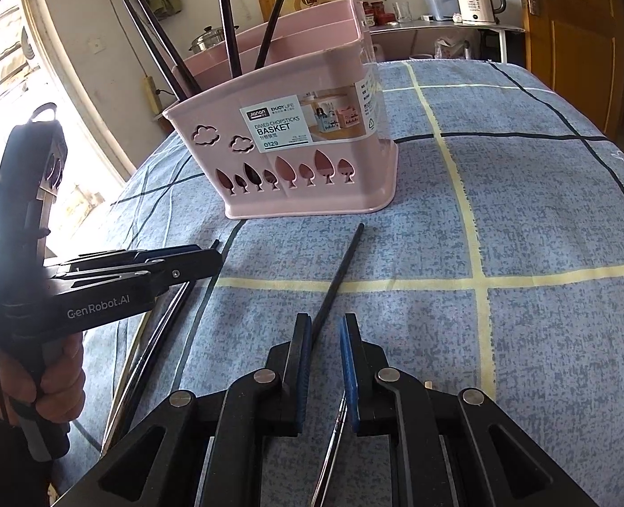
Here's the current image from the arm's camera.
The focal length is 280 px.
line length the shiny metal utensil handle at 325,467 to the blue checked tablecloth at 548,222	7.2 in
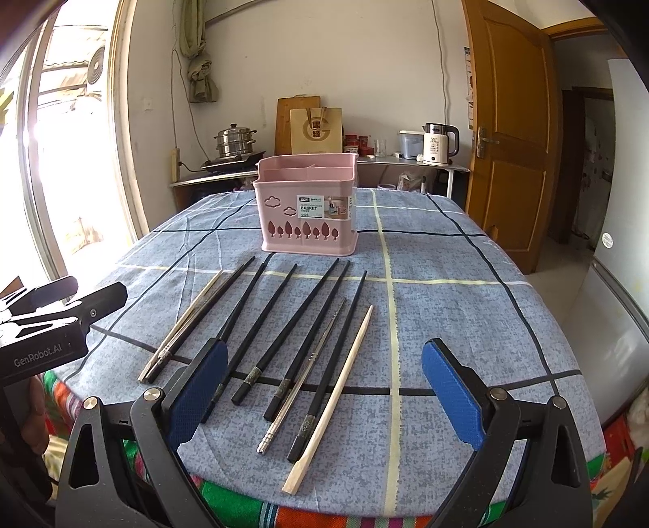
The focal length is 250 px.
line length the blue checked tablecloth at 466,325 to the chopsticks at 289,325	7.1 in
